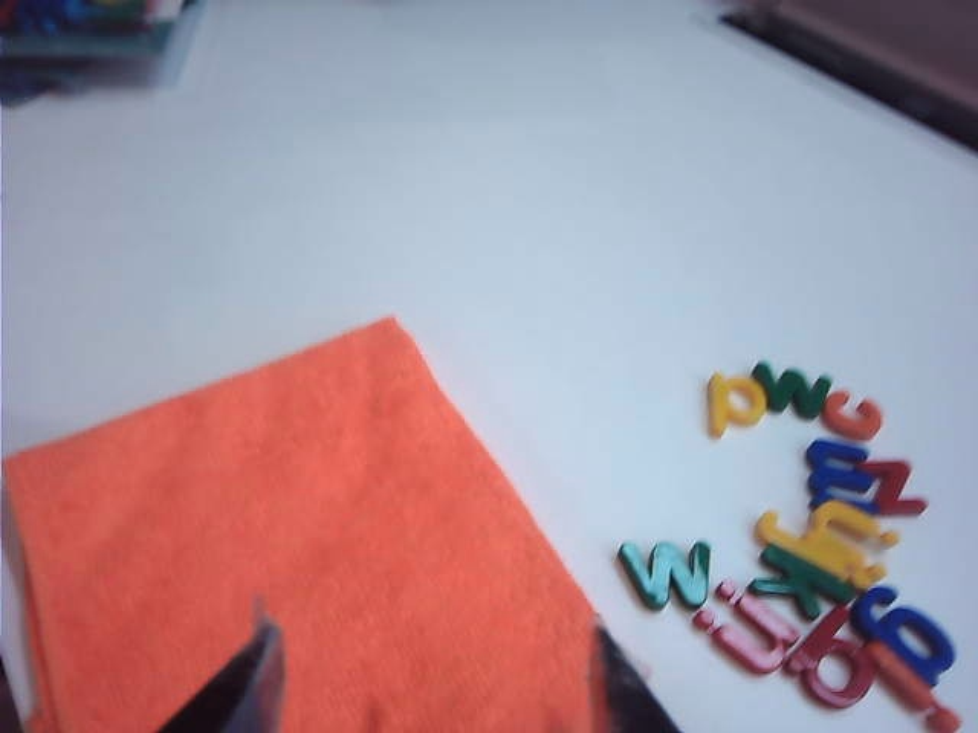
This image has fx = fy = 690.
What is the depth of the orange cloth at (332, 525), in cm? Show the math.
Actual span ~ 17.5 cm
Opposite edges: (12, 525), (535, 525)
Span in the image = 535 - 12 = 523 px
Depth = focal length * actual span / span in the image = 690 * 17.5 / 523 = 23.1 cm
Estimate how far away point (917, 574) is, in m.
0.25
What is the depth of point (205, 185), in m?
0.38
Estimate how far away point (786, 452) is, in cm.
28.6
